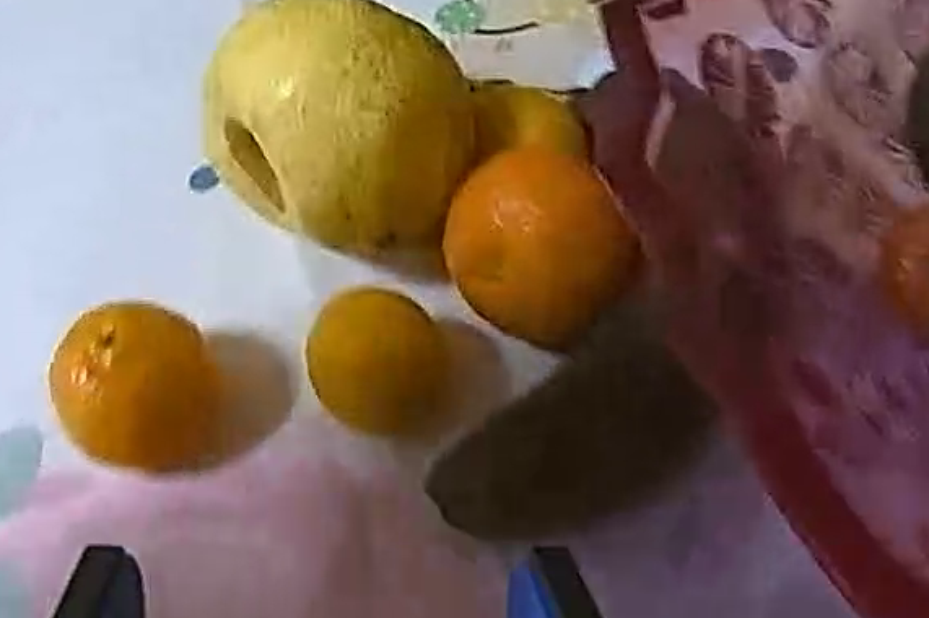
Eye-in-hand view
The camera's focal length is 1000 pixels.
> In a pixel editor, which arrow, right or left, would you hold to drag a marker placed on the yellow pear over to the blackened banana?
Right.
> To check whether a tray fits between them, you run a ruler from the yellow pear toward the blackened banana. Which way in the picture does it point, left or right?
Right.
